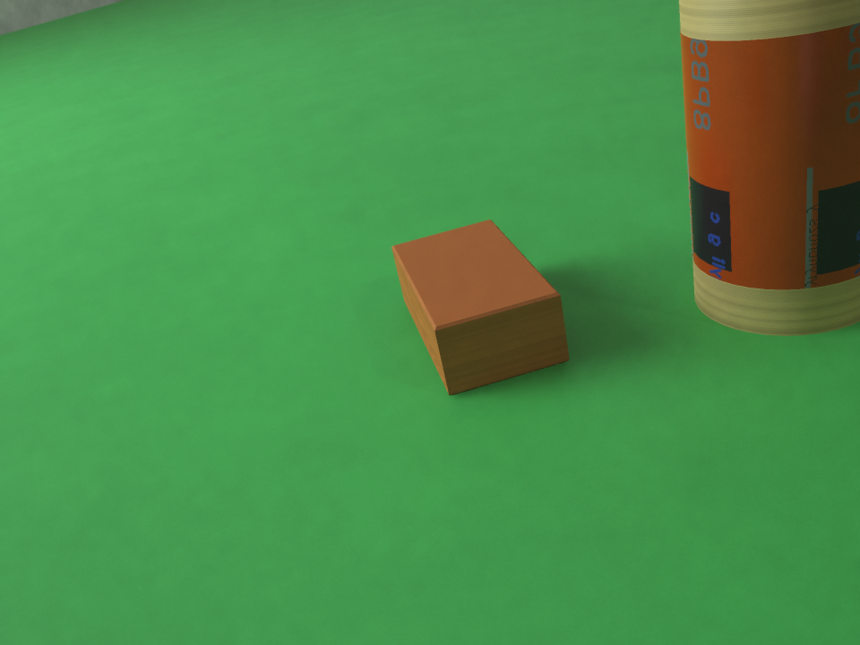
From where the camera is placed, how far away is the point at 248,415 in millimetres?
253

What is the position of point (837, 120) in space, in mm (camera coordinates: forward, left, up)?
(203, -102, 50)

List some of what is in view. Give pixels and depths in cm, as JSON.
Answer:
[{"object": "block", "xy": [480, 306], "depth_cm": 23.5}]

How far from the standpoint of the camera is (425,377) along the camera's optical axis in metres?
0.252

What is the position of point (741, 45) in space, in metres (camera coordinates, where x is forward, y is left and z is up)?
(0.201, -0.077, 0.069)

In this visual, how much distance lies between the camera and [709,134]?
220 mm

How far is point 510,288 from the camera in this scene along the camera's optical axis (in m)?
0.242

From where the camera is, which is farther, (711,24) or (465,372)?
(465,372)

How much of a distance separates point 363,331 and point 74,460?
0.334 ft

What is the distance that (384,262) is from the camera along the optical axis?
0.340 metres

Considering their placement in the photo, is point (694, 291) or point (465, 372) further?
point (694, 291)

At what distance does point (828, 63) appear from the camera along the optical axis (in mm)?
196

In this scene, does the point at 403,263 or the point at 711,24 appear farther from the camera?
the point at 403,263

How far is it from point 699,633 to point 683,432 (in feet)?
0.204

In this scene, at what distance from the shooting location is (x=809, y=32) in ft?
0.634

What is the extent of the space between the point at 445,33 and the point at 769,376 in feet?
2.356

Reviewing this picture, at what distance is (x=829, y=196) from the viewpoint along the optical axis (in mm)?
212
